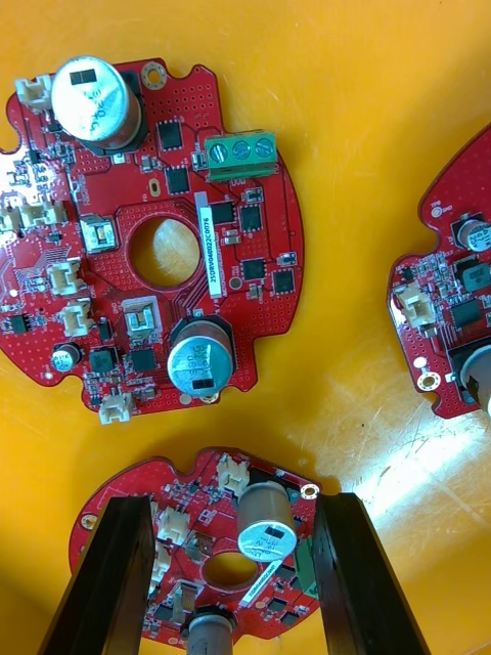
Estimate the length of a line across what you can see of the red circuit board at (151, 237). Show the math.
Actual size ≈ 8.6 cm
Endpoints: (151, 89), (151, 411)
Size in the image = 411 - 89 = 322 px
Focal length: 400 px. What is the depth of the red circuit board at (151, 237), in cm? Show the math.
Distance from the camera = focal length · actual size / size in the image = 400 · 8.6 / 322 = 10.7 cm
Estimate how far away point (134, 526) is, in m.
0.090
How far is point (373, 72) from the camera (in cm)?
9.6
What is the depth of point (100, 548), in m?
0.084
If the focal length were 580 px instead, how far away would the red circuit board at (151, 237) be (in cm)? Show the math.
Distance from the camera = focal length · actual size / size in the image = 580 · 8.6 / 322 = 15.5 cm
